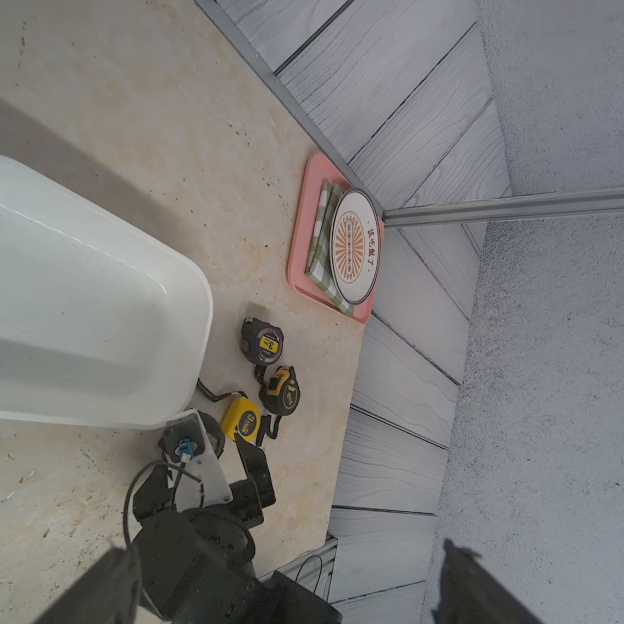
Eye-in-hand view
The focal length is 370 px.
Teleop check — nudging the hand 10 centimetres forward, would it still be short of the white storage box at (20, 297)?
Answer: yes
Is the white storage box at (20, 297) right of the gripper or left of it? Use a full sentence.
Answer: The side of the gripper that the white storage box at (20, 297) is on is the left.
